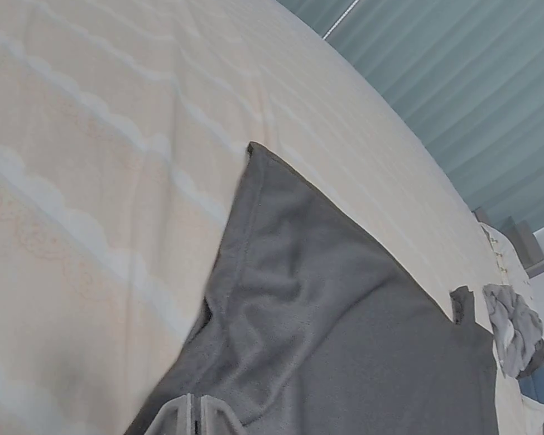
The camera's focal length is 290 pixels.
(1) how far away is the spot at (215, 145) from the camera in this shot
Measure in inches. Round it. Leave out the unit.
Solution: 9
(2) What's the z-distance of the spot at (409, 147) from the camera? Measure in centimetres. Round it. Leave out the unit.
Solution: 89
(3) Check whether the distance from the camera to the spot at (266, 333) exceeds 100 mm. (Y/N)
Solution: Y
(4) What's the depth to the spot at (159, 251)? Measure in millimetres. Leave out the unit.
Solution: 142
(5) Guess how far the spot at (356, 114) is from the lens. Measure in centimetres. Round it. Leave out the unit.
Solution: 61
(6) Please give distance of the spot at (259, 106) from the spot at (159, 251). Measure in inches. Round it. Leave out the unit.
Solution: 9
